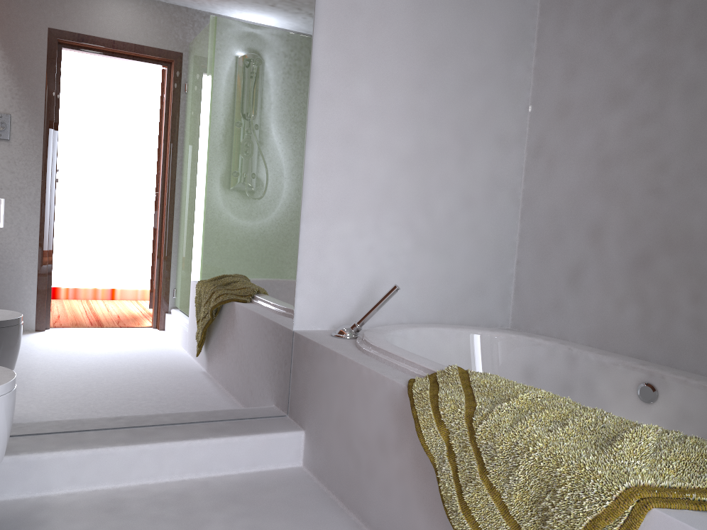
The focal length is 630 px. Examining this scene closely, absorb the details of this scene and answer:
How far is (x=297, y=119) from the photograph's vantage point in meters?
2.27

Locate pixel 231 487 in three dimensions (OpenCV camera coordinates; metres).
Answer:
(-0.39, 0.71, 2.00)

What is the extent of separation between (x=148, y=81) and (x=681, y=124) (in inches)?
69.6

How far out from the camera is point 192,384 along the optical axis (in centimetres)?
218

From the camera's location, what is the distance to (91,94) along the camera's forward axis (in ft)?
6.43

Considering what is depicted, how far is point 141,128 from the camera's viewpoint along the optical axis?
80.1 inches

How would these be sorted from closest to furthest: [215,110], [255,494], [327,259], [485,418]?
1. [485,418]
2. [255,494]
3. [215,110]
4. [327,259]

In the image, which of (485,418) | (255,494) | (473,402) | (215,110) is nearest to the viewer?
(485,418)

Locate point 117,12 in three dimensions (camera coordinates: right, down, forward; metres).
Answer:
(-0.74, -0.79, 1.97)

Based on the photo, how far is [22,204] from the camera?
190cm

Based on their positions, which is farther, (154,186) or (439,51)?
(439,51)

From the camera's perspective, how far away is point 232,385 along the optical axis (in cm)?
225

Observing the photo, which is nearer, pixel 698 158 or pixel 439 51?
pixel 698 158

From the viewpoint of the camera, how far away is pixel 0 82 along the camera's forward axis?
1847 mm

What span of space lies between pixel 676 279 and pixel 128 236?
1.82m

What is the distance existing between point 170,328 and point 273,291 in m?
0.38

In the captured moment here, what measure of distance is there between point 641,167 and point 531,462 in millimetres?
1465

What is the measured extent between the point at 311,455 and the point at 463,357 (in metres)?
0.73

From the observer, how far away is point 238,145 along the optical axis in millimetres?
2183

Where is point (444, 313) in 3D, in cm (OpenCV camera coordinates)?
(39, 21, 267)

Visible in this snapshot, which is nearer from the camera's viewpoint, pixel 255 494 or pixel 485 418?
pixel 485 418

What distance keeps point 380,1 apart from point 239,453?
5.68 feet

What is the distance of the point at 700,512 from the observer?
3.22 feet
